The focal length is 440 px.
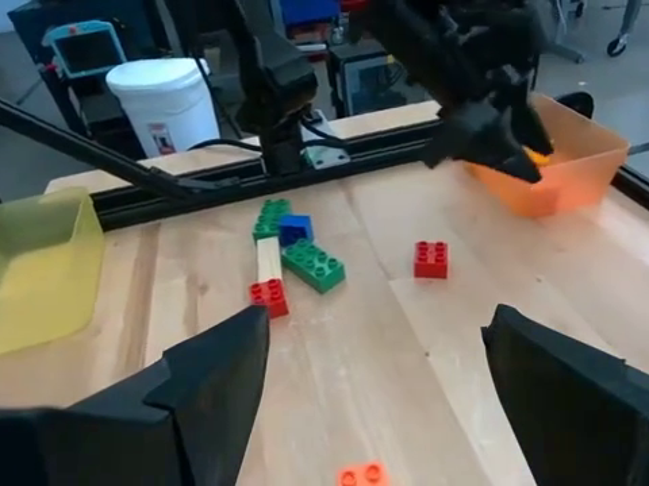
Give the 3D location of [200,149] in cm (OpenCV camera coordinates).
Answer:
(-19.9, -15.2, 71.4)

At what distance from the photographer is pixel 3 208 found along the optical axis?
1.680 feet

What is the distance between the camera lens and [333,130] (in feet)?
2.312

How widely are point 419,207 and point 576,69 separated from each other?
10.633ft

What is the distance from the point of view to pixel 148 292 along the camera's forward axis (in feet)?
1.512

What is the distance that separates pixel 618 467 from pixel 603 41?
14.057 ft

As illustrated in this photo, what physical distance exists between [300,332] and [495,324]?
30.5 cm

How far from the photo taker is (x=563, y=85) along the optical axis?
111.84 inches

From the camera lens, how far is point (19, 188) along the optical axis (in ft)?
8.101

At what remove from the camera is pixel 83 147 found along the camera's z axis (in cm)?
50.1

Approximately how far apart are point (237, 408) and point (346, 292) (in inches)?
13.62

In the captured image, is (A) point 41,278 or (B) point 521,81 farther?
(A) point 41,278

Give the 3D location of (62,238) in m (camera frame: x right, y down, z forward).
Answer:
(-0.321, -0.006, 0.545)

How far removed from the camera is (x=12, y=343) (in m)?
0.412

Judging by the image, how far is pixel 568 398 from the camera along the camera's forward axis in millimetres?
72

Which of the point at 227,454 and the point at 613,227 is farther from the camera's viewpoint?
the point at 613,227

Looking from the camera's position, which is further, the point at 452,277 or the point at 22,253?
the point at 22,253
